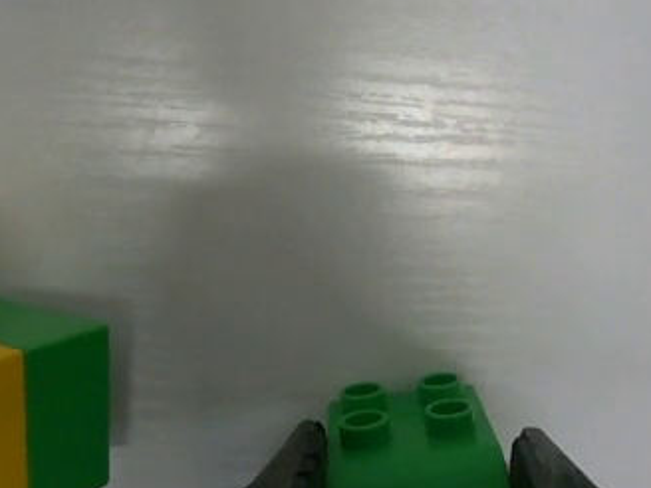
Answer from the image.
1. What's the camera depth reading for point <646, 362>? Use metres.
0.167m
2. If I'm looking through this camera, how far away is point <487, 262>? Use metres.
0.160m
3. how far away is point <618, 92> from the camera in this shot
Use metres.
0.156m
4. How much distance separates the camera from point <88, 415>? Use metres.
0.141m
